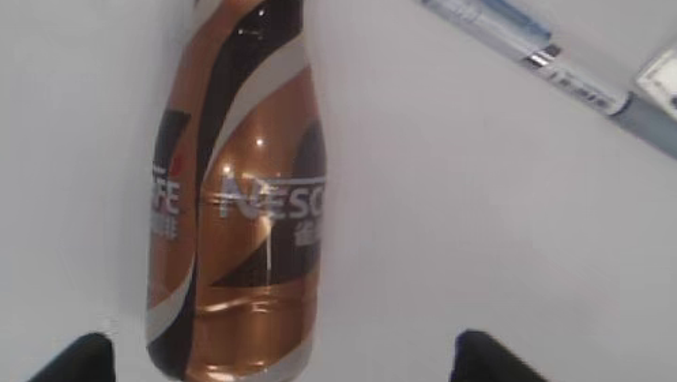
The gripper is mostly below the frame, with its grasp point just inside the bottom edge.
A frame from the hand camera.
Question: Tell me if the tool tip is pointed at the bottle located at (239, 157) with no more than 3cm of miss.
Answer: yep

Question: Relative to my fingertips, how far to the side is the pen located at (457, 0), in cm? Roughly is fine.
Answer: right by 6cm

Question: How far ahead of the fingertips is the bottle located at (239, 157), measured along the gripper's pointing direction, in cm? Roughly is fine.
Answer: around 9cm

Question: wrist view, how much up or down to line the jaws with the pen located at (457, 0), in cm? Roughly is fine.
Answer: up by 5cm

